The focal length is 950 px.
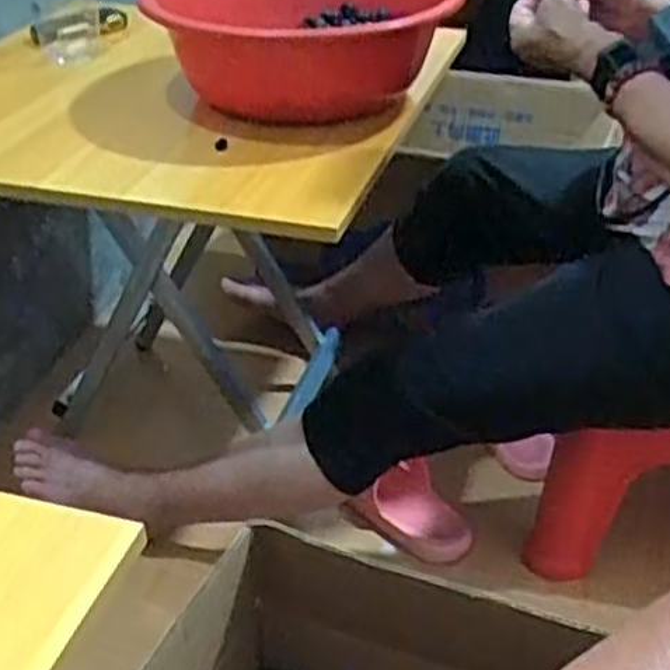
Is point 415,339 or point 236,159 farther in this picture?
point 415,339

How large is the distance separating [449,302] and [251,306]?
30.3 cm

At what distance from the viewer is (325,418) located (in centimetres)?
104.8

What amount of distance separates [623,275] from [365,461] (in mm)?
334

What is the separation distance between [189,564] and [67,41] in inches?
25.84

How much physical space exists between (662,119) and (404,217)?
1.795 ft

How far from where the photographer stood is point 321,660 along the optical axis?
2.966 ft

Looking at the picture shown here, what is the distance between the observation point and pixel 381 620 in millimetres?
828

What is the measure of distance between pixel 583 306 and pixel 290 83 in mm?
364

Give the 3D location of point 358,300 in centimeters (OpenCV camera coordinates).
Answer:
(3.5, -5.2, 146.2)

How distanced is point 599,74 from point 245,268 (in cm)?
73.0

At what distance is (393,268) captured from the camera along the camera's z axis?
4.593ft

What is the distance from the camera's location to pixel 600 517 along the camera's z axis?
110.5cm

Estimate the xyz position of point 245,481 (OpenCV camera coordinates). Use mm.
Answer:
(-103, 169, 1091)

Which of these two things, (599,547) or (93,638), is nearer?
(93,638)

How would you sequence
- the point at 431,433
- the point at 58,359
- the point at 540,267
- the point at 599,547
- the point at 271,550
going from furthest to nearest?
the point at 58,359, the point at 540,267, the point at 599,547, the point at 431,433, the point at 271,550

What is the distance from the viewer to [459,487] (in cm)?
131.9

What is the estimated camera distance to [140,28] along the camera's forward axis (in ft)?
3.76

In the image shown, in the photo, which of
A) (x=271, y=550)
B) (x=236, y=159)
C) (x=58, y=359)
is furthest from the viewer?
(x=58, y=359)

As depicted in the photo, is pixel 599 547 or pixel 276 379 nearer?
pixel 599 547

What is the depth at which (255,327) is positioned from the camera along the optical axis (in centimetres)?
151.3

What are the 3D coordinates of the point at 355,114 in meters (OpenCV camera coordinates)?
(0.021, -0.229, 1.006)

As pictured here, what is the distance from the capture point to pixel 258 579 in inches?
34.10
